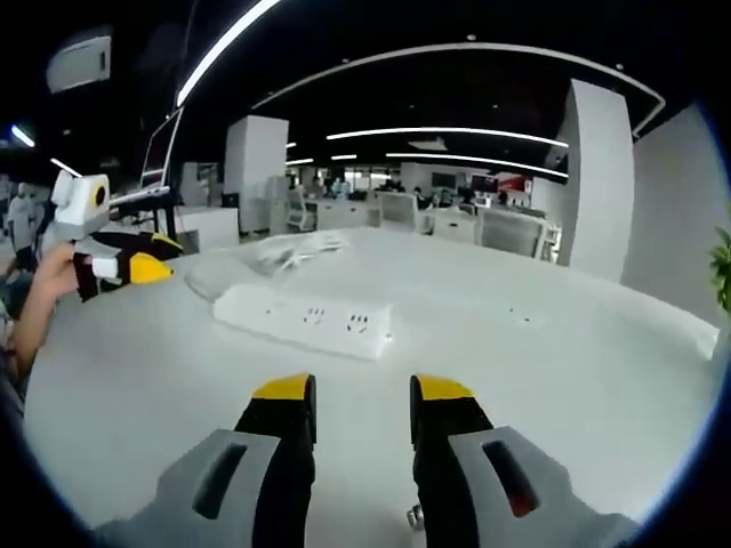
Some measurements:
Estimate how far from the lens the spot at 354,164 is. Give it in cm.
502.4 cm
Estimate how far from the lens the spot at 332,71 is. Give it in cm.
243.0 cm
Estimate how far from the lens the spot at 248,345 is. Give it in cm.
22.4 cm
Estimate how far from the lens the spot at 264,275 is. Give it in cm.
40.8 cm
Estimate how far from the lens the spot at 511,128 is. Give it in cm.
317.5 cm
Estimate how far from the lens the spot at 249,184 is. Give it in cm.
404.0 cm
